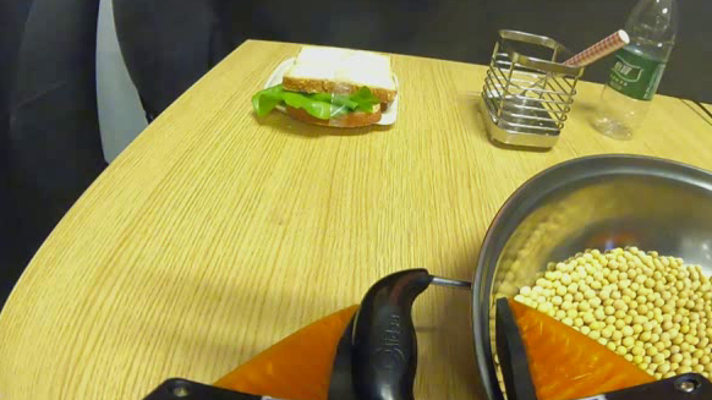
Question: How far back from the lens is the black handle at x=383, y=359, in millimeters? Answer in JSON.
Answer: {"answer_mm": 107}

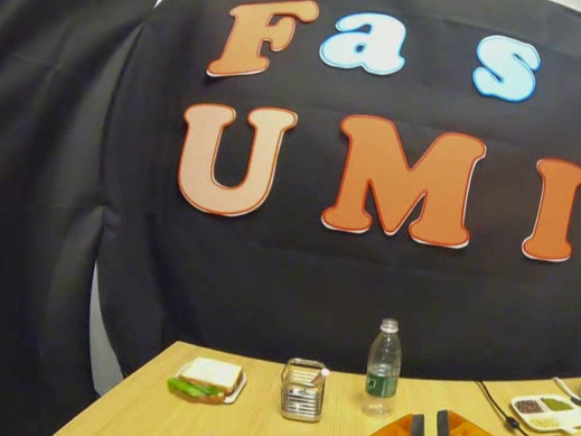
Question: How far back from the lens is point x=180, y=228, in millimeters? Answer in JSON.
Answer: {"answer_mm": 926}

